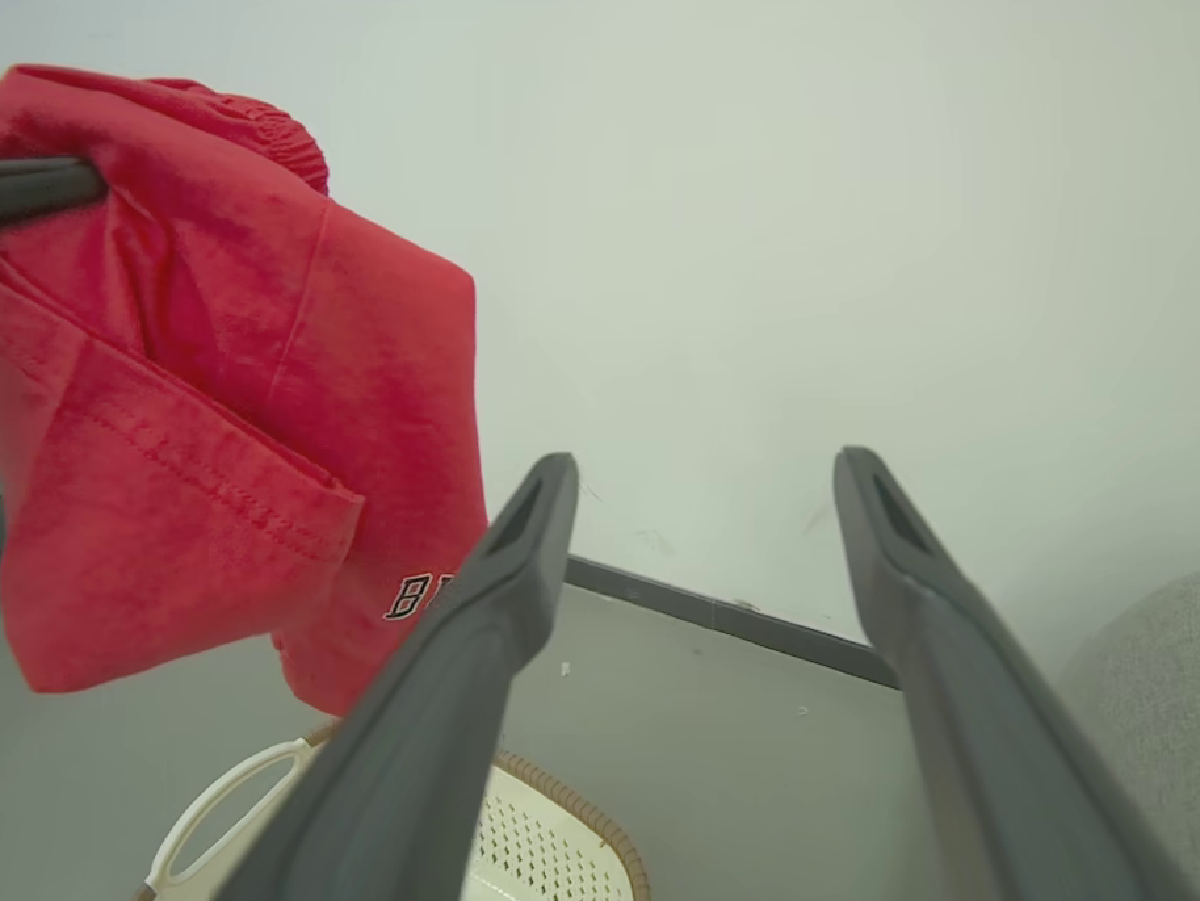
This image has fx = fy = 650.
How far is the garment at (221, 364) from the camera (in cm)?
18.3
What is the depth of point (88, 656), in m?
0.16
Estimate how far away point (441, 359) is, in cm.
20.2
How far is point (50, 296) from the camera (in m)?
0.15
